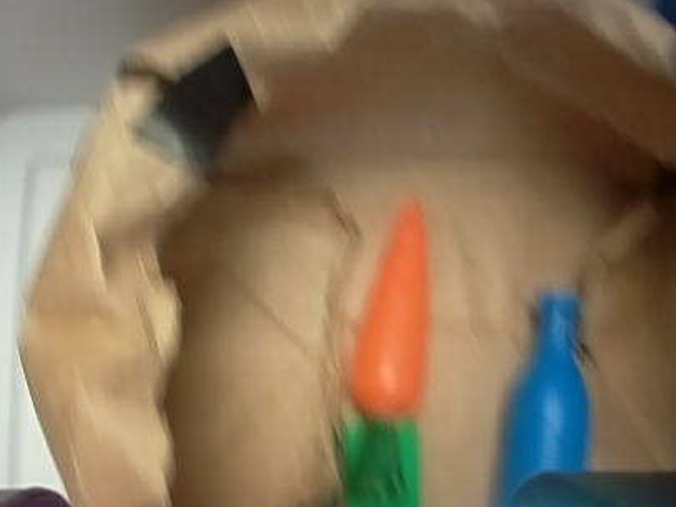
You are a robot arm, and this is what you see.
Operator: check: width of the carrot at column 394, row 333 < 4 centimeters? Reply YES or NO.
Robot: YES
